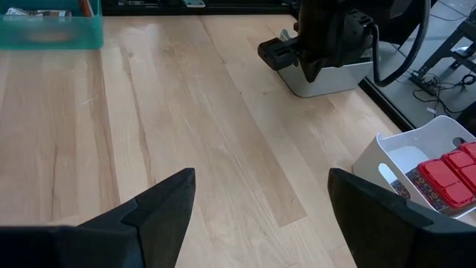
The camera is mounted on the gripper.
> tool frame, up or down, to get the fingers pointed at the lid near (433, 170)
Down.
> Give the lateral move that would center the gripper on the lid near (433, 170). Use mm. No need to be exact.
Right 256 mm.
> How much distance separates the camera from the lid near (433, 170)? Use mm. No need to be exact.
~328 mm.
